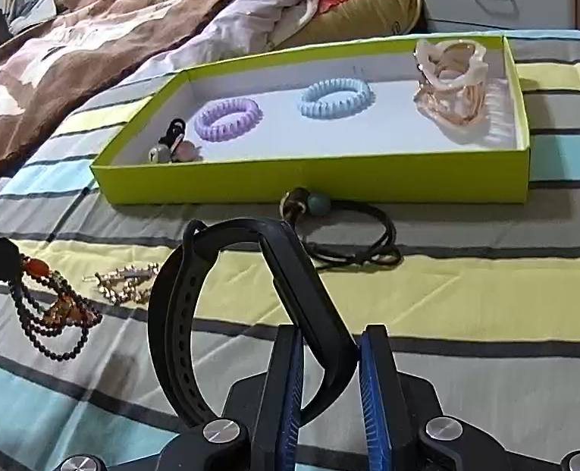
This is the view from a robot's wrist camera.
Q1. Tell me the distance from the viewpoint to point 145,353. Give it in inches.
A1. 8.5 in.

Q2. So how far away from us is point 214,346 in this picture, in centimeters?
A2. It's about 20.9 cm away.

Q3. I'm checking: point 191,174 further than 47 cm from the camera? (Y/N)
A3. N.

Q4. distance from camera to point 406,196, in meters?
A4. It's roughly 0.237 m from the lens.

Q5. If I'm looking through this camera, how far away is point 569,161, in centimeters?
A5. Somewhere near 22.8 cm.

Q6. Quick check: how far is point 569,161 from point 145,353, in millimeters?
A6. I'd say 249 mm.

